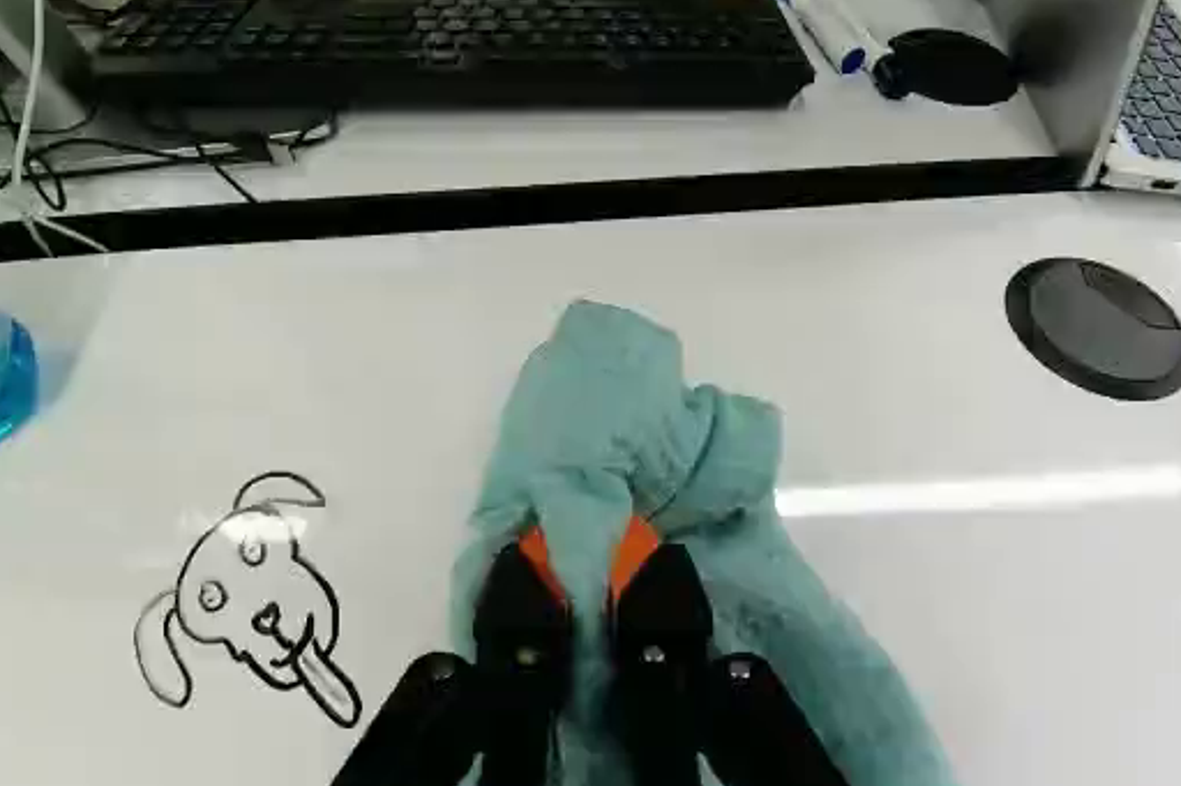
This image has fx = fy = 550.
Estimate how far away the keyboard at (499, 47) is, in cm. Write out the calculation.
Physical span ≈ 42.4 cm
Endpoints: (98, 47), (799, 47)
Span in pixels = 799 - 98 = 701 px
Distance = focal length · physical span / span in pixels = 550 · 42.4 / 701 = 33.3 cm
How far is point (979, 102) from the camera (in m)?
0.351
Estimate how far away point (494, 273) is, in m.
0.289
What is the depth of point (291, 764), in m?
0.188
